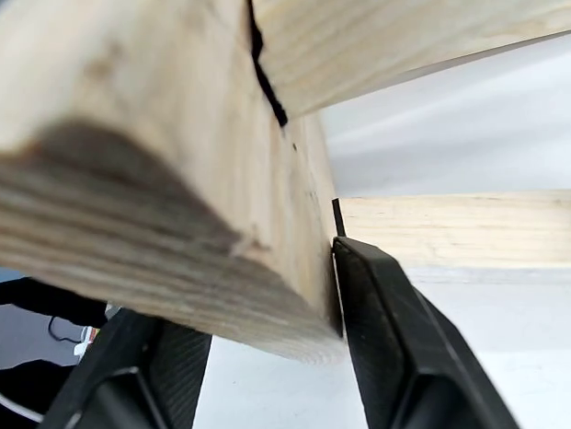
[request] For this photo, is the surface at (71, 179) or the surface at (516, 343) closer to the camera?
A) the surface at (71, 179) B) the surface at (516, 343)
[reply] A)
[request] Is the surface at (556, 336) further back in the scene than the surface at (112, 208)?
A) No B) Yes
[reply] B)
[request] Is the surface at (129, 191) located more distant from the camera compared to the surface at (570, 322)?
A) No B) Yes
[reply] A)
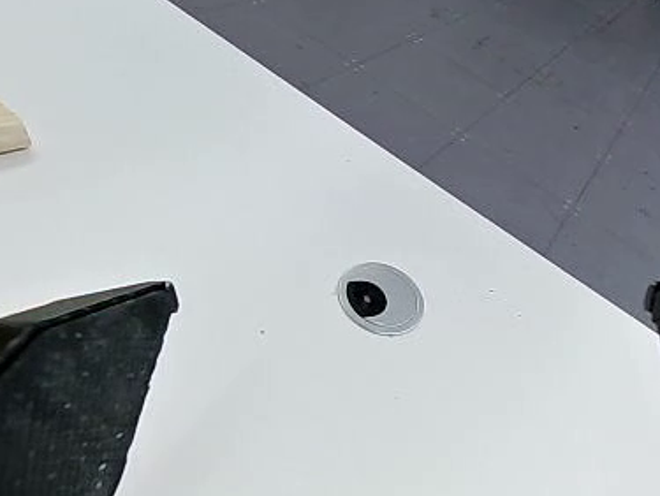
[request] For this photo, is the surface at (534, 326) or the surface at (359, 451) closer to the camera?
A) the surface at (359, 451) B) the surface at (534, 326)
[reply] A)
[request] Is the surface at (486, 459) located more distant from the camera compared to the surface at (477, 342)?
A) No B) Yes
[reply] A)
